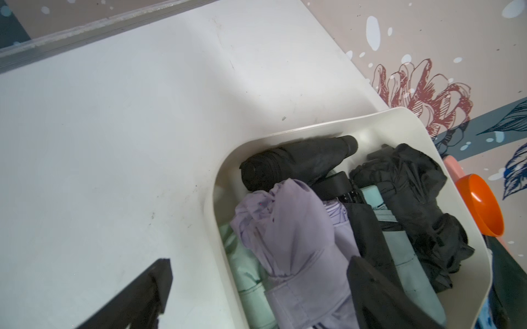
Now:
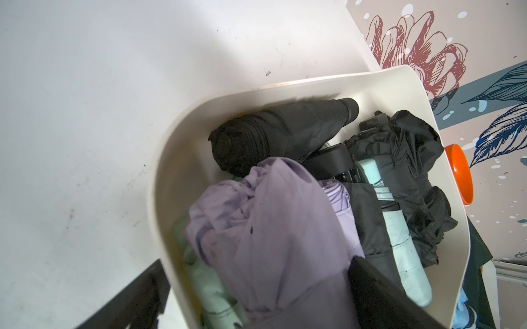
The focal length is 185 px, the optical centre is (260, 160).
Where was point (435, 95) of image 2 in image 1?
[447, 128]
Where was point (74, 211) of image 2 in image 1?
[154, 213]
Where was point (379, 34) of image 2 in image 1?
[384, 79]
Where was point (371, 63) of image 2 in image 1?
[377, 103]
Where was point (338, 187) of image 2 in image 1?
[337, 204]
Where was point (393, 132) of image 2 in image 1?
[393, 162]
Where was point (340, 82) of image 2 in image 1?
[340, 125]
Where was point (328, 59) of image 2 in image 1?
[335, 103]
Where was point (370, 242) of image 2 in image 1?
[371, 256]
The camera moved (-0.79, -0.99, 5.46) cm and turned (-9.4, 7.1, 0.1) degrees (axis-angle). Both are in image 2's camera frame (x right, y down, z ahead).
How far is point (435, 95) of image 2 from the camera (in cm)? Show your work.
In image 1: (447, 128)
Lens distortion: small
Corrected for the turn = (447, 128) rotated by (9.4, -7.1, -0.1) degrees = (412, 101)
Parallax in x = 412 − 435 = -23 px
Pixels from centre = 412 − 260 = 152 px
Depth = (focal length × move right − pixels from centre × move ahead) / parallax = (185 × (-0.79) − 152 × 5.46) / (-23) = (-146.15 − 829.92) / (-23) = -976.07 / (-23) = 42.4 cm
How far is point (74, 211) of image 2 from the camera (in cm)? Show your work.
In image 1: (154, 213)
Lens distortion: small
Corrected for the turn = (154, 213) rotated by (9.4, -7.1, -0.1) degrees = (126, 185)
Parallax in x = 126 − 74 = 52 px
Pixels from centre = 126 − 260 = -134 px
Depth = (focal length × move right − pixels from centre × move ahead) / parallax = (185 × (-0.79) − (-134) × 5.46) / 52 = (-146.15 − (-731.64)) / 52 = 585.49 / 52 = 11.3 cm
